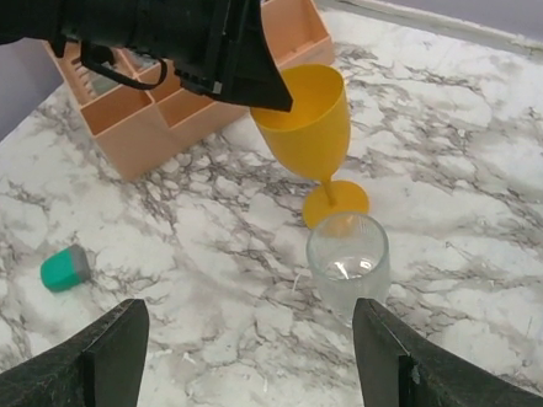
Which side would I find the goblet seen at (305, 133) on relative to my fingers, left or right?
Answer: Right.
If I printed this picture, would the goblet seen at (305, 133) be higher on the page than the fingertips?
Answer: Yes.
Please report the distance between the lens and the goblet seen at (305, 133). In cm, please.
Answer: About 44.3 cm.
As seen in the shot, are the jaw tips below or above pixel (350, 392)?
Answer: Above.
